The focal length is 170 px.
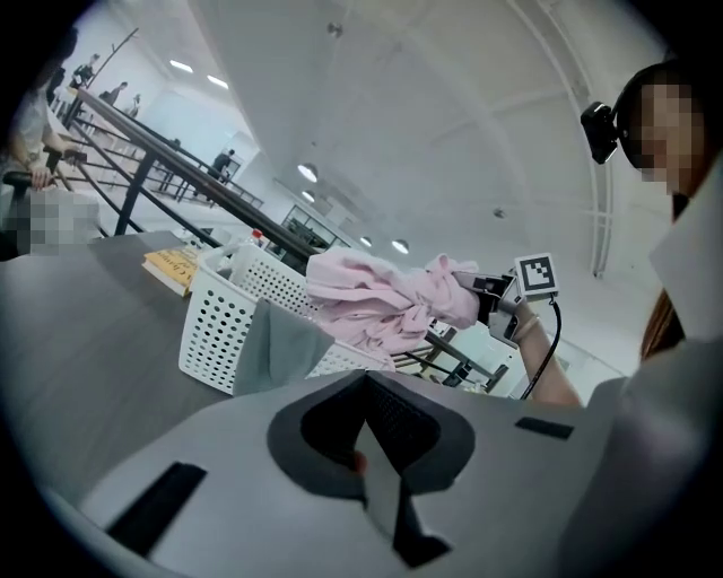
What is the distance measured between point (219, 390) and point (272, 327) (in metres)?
0.198

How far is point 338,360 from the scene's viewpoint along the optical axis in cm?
26.9

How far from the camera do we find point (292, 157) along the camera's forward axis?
13.592ft

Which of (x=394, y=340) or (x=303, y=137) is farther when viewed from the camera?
(x=303, y=137)

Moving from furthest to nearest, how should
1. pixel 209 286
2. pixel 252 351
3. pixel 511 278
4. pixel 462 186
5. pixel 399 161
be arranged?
pixel 399 161, pixel 462 186, pixel 511 278, pixel 252 351, pixel 209 286

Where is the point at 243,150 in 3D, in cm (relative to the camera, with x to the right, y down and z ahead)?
(-326.6, -372.5, 330.4)

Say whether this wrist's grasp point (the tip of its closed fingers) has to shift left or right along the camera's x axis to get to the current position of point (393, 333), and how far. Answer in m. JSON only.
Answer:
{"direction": "right", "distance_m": 0.045}

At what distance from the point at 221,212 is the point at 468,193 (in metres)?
6.097

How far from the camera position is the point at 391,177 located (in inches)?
145.94

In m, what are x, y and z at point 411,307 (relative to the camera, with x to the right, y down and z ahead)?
(0.083, 0.035, 0.292)

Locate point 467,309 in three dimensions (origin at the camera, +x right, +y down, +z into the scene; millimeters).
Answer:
(199, 43, 301)

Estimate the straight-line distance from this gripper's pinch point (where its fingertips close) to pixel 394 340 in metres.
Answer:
0.196

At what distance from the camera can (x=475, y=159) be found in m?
2.111

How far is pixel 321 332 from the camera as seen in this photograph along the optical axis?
0.765 ft

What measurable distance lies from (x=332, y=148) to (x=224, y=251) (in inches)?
188.12

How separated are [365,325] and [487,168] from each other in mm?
3363

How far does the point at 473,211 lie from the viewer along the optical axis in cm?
300.2

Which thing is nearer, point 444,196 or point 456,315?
point 456,315

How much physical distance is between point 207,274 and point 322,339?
172 mm

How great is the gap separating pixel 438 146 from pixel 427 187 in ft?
3.426

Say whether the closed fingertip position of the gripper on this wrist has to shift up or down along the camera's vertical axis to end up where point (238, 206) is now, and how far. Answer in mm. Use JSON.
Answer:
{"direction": "up", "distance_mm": 403}

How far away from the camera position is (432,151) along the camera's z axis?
2504 millimetres

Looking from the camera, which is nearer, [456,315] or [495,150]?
[456,315]

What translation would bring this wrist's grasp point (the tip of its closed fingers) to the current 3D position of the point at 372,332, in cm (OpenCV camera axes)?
(0.6, 2.5, 18.2)

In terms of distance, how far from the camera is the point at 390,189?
408.3 cm

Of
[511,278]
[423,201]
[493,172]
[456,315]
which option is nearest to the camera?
[511,278]

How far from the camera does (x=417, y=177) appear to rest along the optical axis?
3262 mm
